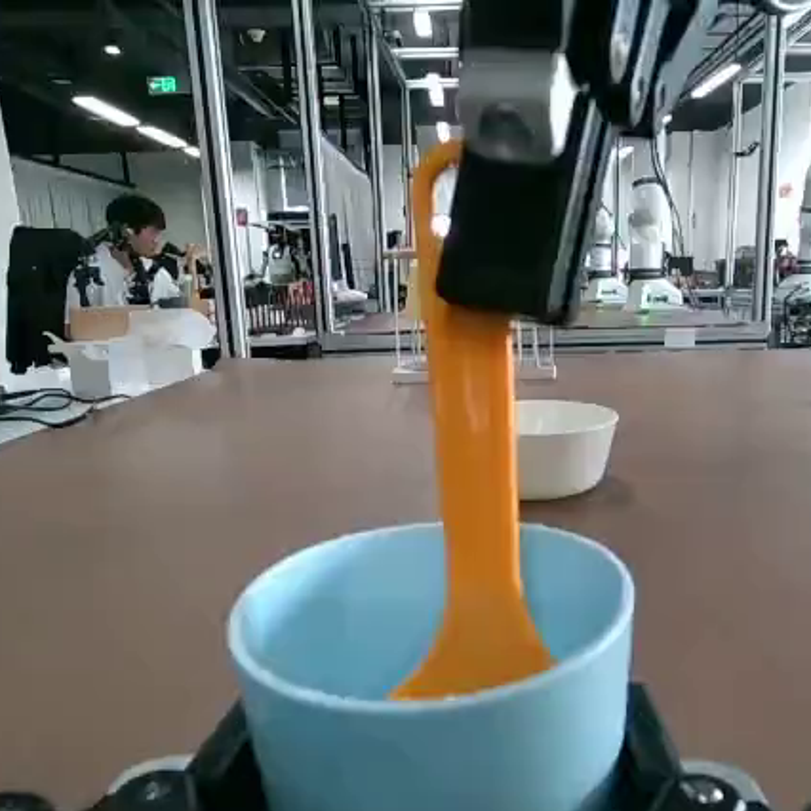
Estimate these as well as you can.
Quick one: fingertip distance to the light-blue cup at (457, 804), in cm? About 5.3cm
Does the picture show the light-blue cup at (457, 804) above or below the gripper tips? Below
